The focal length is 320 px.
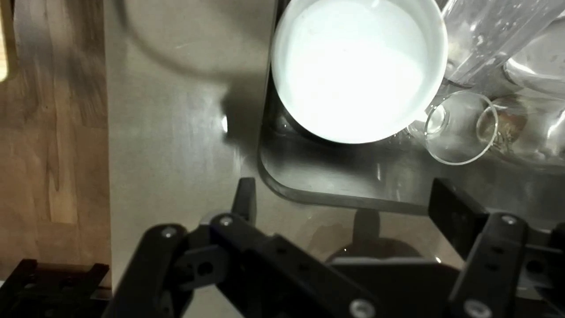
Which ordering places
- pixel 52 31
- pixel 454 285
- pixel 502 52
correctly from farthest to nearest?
pixel 52 31 > pixel 502 52 > pixel 454 285

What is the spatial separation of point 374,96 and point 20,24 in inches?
47.94

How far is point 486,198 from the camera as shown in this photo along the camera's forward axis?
0.306 m

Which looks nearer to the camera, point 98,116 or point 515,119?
point 515,119

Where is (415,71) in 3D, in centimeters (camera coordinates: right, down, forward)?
(12.5, -8.4, 30.9)

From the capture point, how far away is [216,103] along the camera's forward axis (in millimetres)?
199

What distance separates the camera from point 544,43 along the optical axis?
32.2cm

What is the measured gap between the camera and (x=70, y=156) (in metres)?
1.169

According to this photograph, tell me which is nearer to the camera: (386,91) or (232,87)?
(232,87)

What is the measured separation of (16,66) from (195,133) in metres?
0.327

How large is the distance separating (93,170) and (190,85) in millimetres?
1192

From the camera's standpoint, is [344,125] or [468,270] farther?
[344,125]

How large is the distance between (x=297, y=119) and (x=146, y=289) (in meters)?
0.253

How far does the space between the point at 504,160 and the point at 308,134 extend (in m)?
0.233

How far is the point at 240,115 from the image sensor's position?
203 mm

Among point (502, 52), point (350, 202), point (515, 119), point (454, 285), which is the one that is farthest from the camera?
point (515, 119)

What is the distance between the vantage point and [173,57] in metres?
0.189

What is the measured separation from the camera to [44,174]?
1188 mm

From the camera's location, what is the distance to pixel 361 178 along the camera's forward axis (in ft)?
0.999

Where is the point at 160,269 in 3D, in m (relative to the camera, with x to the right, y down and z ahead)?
(-0.035, 0.030, 0.090)

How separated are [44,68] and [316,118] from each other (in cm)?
113.9

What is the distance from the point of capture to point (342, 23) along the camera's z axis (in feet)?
0.986

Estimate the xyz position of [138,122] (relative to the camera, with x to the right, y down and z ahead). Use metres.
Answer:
(-0.090, -0.023, 0.201)
